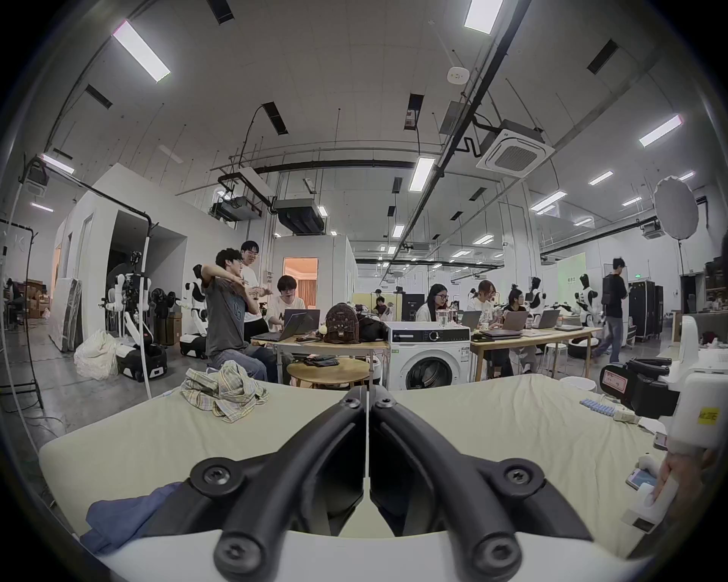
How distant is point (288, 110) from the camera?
355.8 cm

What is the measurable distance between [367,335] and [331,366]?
0.624 meters

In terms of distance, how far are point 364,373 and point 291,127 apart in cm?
559.2

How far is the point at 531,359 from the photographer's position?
2.022 m

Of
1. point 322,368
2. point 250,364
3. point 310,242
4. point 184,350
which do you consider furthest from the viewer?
point 310,242

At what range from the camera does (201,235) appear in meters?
4.142

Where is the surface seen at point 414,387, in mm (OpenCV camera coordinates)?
(375, 709, 1474)

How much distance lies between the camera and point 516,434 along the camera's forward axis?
491mm

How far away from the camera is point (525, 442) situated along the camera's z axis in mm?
436

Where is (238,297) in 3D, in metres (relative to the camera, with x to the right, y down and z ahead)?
(-1.044, 0.044, 1.600)

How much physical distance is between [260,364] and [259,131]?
571.5 cm

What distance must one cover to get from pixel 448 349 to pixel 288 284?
1.662 meters

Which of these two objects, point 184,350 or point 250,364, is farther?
point 184,350

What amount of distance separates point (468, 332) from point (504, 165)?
3.078 metres

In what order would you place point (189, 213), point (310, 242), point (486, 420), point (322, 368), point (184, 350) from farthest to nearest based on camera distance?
point (310, 242) → point (189, 213) → point (184, 350) → point (322, 368) → point (486, 420)

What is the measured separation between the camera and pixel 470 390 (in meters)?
0.942

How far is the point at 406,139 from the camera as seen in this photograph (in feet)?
14.743

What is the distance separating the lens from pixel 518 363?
2.102 metres

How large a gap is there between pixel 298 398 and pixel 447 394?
70.7 cm

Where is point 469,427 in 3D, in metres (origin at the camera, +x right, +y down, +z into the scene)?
(0.372, 0.478, 0.606)

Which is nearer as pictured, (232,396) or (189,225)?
(232,396)

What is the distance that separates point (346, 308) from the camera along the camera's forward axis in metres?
1.522

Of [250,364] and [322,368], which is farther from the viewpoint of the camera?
[322,368]
